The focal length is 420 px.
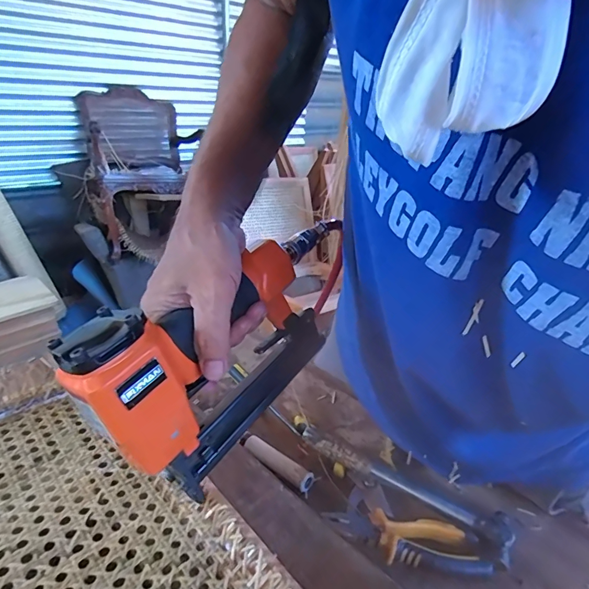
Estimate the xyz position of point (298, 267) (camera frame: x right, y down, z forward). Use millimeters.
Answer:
(21, -132, 2015)

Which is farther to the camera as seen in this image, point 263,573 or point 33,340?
point 33,340

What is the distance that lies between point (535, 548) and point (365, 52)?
1.605 ft

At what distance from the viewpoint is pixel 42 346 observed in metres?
1.781

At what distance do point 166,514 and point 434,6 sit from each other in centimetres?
36.3

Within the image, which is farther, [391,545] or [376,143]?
[391,545]

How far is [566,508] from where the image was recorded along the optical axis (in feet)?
1.488

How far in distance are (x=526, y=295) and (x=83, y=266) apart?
2.319m

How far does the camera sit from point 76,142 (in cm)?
237.3

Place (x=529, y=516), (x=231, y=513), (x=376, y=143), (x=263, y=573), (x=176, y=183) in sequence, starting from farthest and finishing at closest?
(x=176, y=183) > (x=529, y=516) > (x=231, y=513) > (x=263, y=573) > (x=376, y=143)

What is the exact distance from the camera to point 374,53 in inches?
7.55

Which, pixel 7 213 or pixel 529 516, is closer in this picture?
pixel 529 516

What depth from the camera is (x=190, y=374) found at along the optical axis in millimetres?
311

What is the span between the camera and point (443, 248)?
0.699ft

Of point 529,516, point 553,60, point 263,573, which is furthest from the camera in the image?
point 529,516

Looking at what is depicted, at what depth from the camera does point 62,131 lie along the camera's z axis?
7.533ft

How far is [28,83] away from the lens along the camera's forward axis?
84.29 inches

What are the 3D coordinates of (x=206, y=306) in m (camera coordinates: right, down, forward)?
(-0.061, 0.008, 0.293)

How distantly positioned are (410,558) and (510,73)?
0.411 metres

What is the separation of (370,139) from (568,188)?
3.89 inches

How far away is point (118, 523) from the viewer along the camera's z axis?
0.322m

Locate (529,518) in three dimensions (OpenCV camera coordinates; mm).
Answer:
(255, 243, 454)

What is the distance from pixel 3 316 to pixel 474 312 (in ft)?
6.316
